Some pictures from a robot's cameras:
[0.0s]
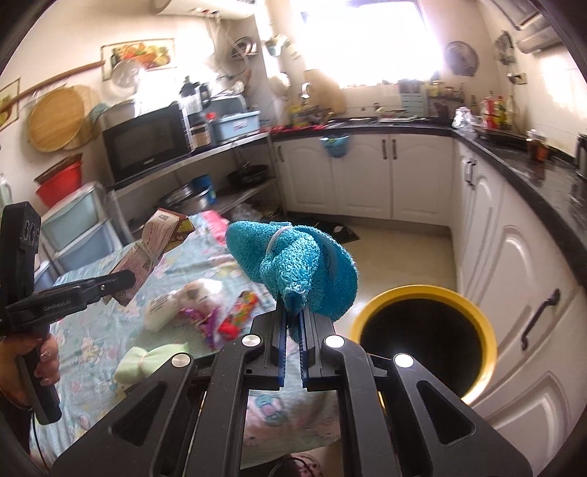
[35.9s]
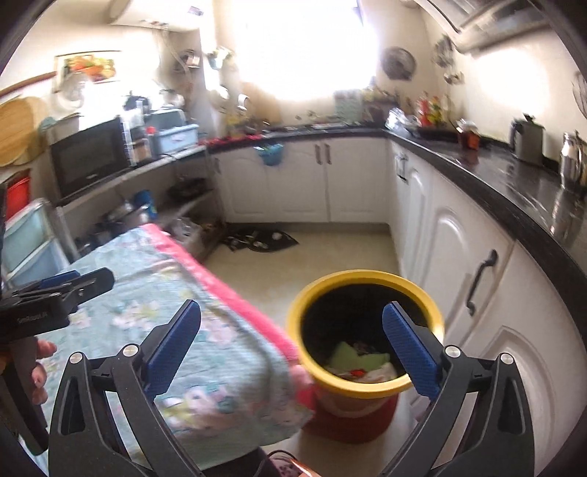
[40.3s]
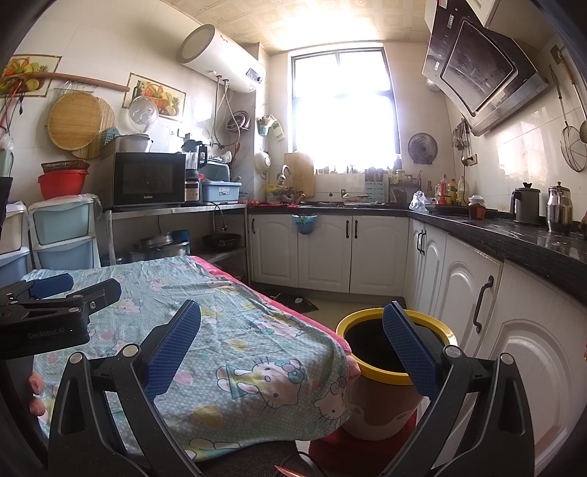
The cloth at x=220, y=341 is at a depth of 13.2 inches.
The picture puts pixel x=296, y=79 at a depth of 86.5 inches.
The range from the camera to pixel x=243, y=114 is 75.4 inches.
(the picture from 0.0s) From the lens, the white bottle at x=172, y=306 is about 13.5 inches away.
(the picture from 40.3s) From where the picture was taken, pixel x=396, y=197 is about 72.3 inches away.
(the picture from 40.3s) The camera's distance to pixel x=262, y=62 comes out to 77.0 inches.
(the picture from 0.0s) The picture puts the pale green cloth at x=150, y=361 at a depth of 9.7 inches.
